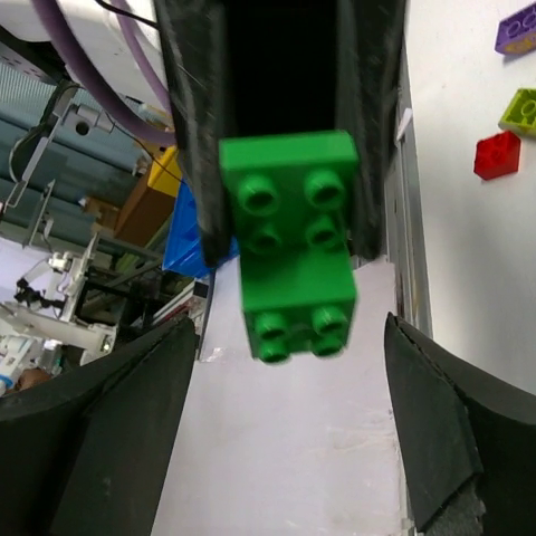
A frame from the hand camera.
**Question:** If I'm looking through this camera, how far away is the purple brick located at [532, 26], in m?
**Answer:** 0.381 meters

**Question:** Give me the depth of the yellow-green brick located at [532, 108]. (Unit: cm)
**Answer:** 36.3 centimeters

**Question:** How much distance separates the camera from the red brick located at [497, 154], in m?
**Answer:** 0.372 meters

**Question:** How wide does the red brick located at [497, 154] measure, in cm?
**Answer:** 3.6 centimeters

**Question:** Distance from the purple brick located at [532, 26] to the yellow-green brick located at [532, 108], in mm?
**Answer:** 83 millimeters

